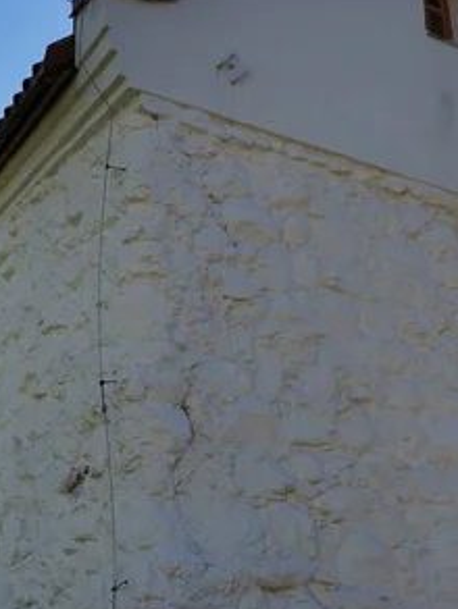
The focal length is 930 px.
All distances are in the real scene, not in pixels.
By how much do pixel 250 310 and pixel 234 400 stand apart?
0.50 meters

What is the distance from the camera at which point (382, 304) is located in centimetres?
535

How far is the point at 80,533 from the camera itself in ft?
14.8

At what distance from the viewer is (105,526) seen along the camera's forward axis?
437 cm

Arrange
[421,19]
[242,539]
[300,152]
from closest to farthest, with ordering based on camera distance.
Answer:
1. [242,539]
2. [300,152]
3. [421,19]

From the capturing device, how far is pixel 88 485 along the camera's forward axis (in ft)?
15.0

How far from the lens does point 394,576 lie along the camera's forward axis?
15.7 feet

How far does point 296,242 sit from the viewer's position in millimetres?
5164

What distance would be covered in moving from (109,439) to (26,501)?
97 cm

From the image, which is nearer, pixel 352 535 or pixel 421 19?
pixel 352 535

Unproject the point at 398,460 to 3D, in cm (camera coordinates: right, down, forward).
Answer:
(93, 86, 505)

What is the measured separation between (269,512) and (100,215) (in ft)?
5.80

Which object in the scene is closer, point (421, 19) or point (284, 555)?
point (284, 555)

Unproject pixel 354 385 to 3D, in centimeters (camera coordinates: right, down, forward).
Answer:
(69, 44, 504)

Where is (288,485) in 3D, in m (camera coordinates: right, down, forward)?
(0.30, 0.90, 4.61)

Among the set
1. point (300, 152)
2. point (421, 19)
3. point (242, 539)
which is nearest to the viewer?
point (242, 539)

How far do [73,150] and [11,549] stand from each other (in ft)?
7.43

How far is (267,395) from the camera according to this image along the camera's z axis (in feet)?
15.5

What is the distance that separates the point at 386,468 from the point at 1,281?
109 inches

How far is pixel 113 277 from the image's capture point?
4.73m

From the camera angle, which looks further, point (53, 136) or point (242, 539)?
point (53, 136)

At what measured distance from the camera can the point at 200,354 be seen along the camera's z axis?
4.61 metres

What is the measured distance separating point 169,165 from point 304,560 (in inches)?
83.1
